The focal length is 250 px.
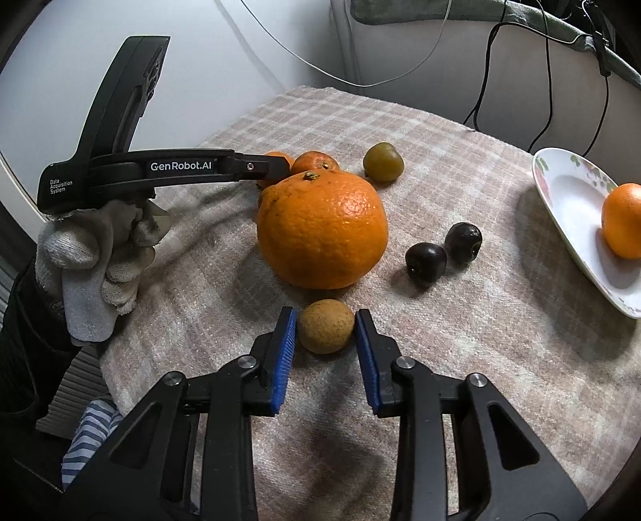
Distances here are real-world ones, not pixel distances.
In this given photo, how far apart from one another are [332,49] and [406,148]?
1.210ft

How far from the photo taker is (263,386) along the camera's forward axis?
0.231 ft

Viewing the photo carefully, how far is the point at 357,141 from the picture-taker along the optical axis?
233mm

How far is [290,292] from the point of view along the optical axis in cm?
14.8

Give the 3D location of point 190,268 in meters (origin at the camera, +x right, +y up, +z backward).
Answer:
(-0.103, -0.012, -0.173)

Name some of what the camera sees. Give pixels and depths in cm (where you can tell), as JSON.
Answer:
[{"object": "small brown fruit", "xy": [325, 326], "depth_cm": 10.8}, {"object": "big orange", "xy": [323, 229], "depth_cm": 10.8}, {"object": "white plate", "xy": [569, 209]}]

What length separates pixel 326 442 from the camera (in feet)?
0.311

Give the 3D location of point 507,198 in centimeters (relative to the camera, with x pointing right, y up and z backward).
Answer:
(15.6, 4.6, -16.1)

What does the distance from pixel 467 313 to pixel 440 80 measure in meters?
0.404

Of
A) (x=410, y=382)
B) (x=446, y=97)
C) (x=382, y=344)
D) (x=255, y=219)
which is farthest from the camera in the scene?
(x=446, y=97)

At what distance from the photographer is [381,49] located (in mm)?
341

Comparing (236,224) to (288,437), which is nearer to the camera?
(288,437)

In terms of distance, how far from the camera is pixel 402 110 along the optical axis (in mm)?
263

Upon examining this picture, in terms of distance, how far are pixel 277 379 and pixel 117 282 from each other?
13.9 centimetres

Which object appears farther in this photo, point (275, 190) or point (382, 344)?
point (275, 190)

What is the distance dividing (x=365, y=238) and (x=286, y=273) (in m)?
0.043

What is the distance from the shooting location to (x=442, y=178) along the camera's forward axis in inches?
7.29

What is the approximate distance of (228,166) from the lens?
0.123 meters
